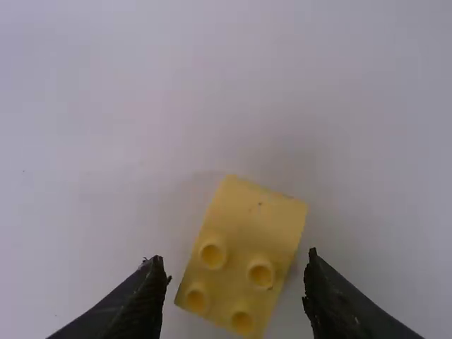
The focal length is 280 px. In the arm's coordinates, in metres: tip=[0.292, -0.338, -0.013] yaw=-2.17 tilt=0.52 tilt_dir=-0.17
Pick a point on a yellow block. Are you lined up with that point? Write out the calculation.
Yellow block: pixel (253, 220)
Spot straight below the gripper: (233, 272)
Error right in the image: about 0.009 m
Error up in the image: about 0.019 m
Image right, in the arm's axes = (cos(yaw), sin(yaw)) = (cos(-2.17), sin(-2.17)) = (-0.564, -0.826)
Image up, in the arm's axes = (-sin(yaw), cos(yaw)) = (0.826, -0.564)
Move = error right * image right + error up * image up = 0.009 * (-0.564, -0.826) + 0.019 * (0.826, -0.564) = (0.011, -0.018) m
Goal = tip + move = (0.292, -0.338) + (0.011, -0.018) = (0.303, -0.356) m
Length of the move = sqrt(0.011^2 + (-0.018)^2) = 0.021 m
Lined up (within 0.02 m)? 0.021 >= 0.02, so no
